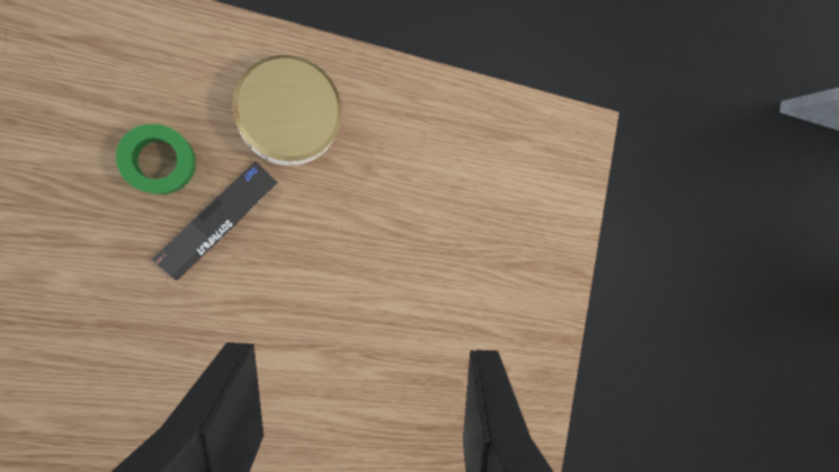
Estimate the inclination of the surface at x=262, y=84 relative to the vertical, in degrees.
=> 90
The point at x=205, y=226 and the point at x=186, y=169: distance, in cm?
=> 4.7
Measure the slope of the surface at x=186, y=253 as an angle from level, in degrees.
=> 0
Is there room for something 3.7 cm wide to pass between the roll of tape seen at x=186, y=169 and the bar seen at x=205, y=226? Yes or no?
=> No.
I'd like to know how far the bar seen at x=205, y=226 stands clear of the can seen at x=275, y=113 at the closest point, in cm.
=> 0.5
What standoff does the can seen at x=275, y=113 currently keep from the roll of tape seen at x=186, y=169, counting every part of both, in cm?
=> 4.0
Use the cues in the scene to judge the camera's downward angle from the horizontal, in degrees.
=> 74
